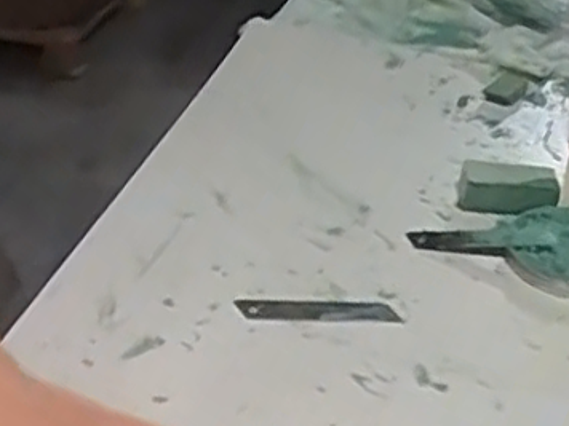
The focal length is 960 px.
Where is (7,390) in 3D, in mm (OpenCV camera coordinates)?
(-77, 49, 272)

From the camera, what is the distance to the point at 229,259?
64.6 cm

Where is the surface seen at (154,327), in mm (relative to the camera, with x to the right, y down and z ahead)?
(-80, 71, 594)

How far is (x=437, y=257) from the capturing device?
2.140ft

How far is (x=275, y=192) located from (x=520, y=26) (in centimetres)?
40.3

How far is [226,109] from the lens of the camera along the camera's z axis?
82.5 centimetres

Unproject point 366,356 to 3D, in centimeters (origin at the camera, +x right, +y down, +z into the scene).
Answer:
(4.9, 8.6, 57.0)

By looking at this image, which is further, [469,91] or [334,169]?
[469,91]

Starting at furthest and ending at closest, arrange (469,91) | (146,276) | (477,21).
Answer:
(477,21) > (469,91) > (146,276)

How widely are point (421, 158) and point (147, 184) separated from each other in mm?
212

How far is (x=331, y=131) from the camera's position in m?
0.80

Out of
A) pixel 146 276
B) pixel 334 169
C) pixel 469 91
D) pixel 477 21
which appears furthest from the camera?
pixel 477 21

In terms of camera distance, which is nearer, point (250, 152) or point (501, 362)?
point (501, 362)

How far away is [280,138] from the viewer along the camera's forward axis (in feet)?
2.56

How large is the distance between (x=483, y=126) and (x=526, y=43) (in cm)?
18.7

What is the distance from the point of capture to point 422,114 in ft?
2.67

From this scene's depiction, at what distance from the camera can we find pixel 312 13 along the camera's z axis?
1035mm

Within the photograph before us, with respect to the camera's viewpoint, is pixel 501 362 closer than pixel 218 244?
Yes

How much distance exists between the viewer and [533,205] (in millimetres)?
679

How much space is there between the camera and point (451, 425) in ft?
1.74

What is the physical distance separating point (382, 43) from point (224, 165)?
26.7 centimetres

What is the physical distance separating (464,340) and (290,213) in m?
0.17
